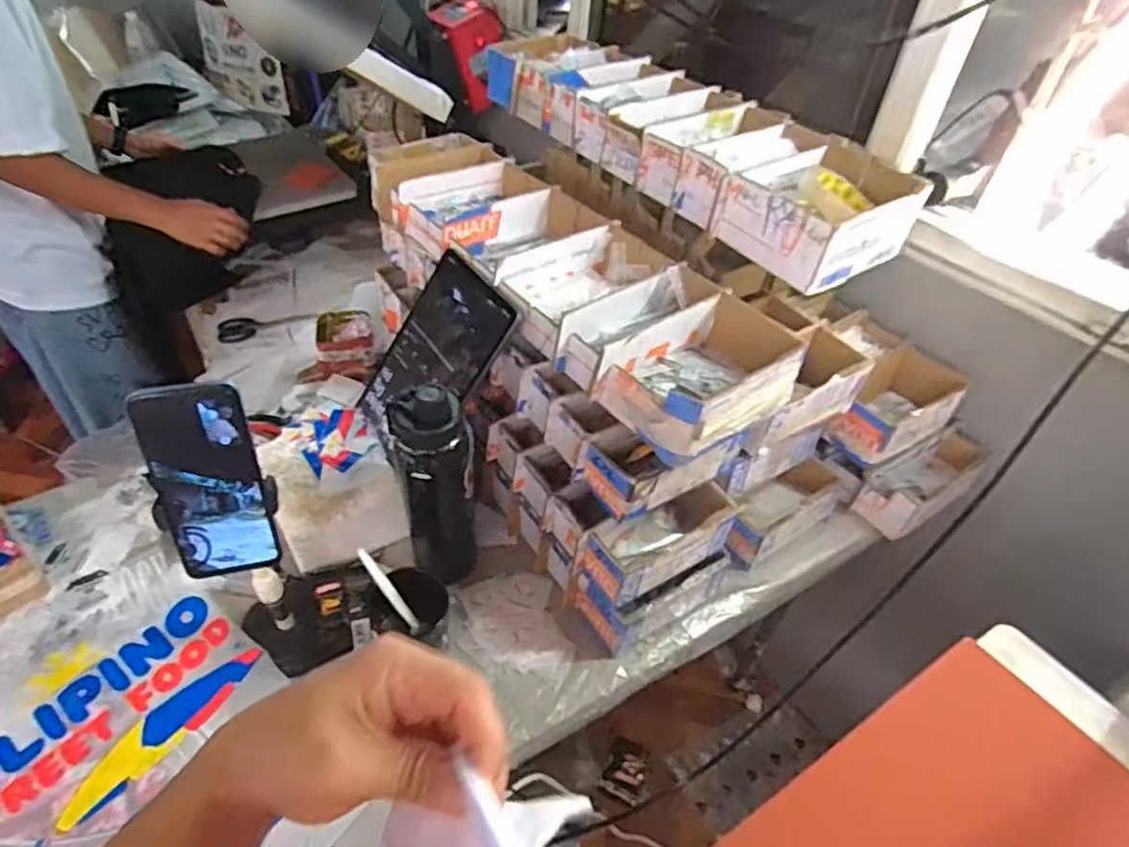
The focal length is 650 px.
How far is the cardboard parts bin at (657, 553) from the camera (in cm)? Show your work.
Opposite edges: (589, 578), (730, 499)
Actual size ≈ 16.9 cm
Size in the image = √((730 - 589)² + (578 - 499)²) = 162 px
Depth = focal length × actual size / size in the image = 650 × 16.9 / 162 = 67.8 cm
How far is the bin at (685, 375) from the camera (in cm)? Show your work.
Opposite edges: (622, 424), (792, 331)
Actual size ≈ 18.4 cm
Size in the image = √((792 - 622)² + (424 - 331)²) = 194 px
Depth = focal length × actual size / size in the image = 650 × 18.4 / 194 = 61.6 cm
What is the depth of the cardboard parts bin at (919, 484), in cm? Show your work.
Opposite edges: (865, 522), (978, 442)
Actual size ≈ 17.7 cm
Size in the image = √((978 - 865)² + (522 - 442)²) = 138 px
Depth = focal length × actual size / size in the image = 650 × 17.7 / 138 = 83.4 cm
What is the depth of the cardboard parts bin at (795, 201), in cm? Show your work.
Opposite edges: (734, 173), (896, 256)
Actual size ≈ 19.3 cm
Size in the image = √((896 - 734)² + (256 - 173)²) = 182 px
Depth = focal length × actual size / size in the image = 650 × 19.3 / 182 = 68.9 cm
